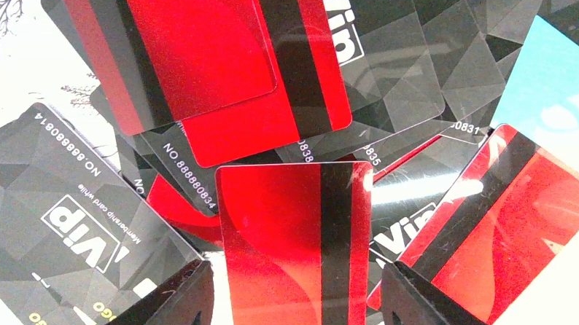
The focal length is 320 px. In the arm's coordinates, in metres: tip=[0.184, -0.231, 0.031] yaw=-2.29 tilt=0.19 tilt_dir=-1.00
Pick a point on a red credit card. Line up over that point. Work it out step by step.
Red credit card: pixel (294, 215)
Spot straight below the gripper: (295, 241)
Offset right in the picture ≈ 0.000 m
Offset up in the picture ≈ 0.011 m
Picture right, in the arm's axes = (cos(yaw), sin(yaw)) = (cos(-2.29), sin(-2.29)) = (-0.659, -0.752)
Picture up, in the arm's axes = (-sin(yaw), cos(yaw)) = (0.752, -0.659)
Move = offset right × picture right + offset up × picture up = 0.000 × (-0.659, -0.752) + 0.011 × (0.752, -0.659) = (0.008, -0.007) m
Goal = tip + move = (0.184, -0.231) + (0.008, -0.007) = (0.192, -0.238) m
Length of the move = √(0.008² + (-0.007)²) = 0.011 m
Lined up to begin with (within 0.02 m)? 0.011 < 0.02, so yes
